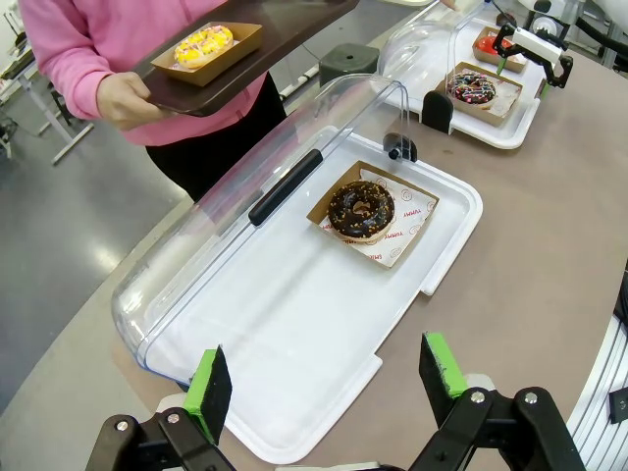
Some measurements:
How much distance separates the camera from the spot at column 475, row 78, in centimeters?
I'd say 58.3 centimeters.

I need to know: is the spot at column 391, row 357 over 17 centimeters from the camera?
Yes

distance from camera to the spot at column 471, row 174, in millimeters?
522 millimeters.

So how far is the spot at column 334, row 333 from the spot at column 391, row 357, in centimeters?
About 7.8 centimeters, straight-line.

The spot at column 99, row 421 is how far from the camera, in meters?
Its depth is about 1.275 meters.

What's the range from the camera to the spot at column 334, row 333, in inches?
That's 17.2 inches.

